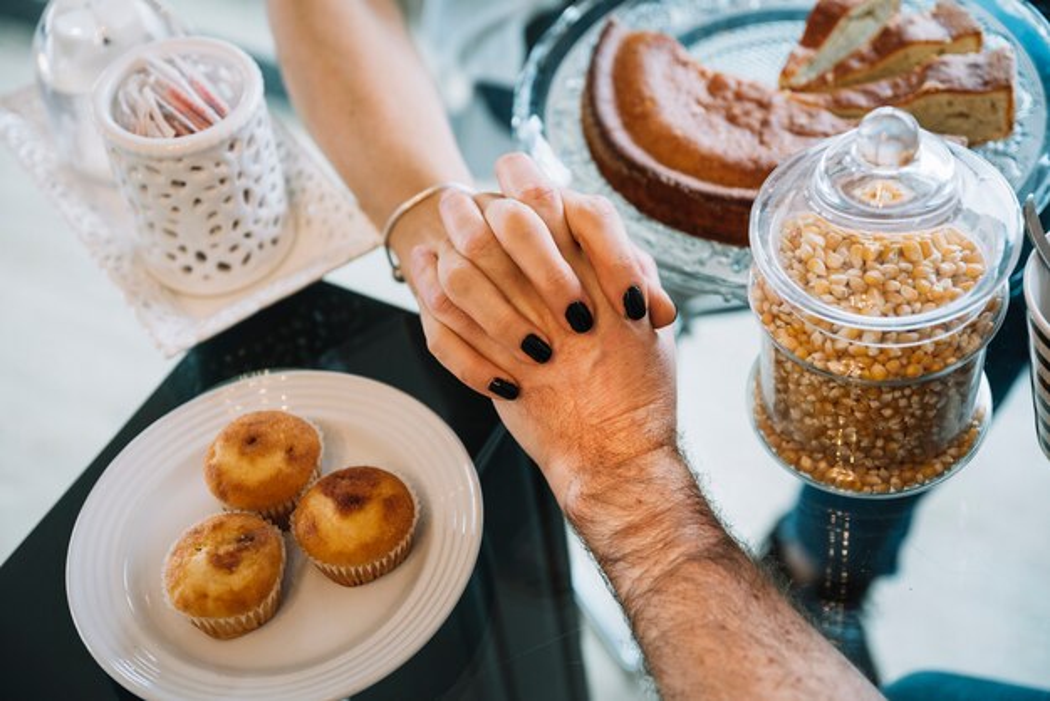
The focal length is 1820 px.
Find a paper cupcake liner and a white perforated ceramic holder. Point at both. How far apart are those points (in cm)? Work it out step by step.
Paper cupcake liner: pixel (244, 619), depth ≈ 86.2 cm
White perforated ceramic holder: pixel (202, 180), depth ≈ 96.4 cm
Gap in the image plane ≈ 22.2 cm
Depth gap = 96.4 - 86.2 = 10.2 cm
Distance = sqrt(gap in the image plane^2 + depth gap^2) = sqrt(22.2^2 + 10.2^2) = 24.4 cm
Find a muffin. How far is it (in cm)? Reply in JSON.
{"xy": [356, 524], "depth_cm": 86.5}
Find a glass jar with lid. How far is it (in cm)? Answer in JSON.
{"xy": [878, 306], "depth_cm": 82.1}
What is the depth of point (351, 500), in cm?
87.9
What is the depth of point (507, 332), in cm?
87.8
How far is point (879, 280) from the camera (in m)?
0.822
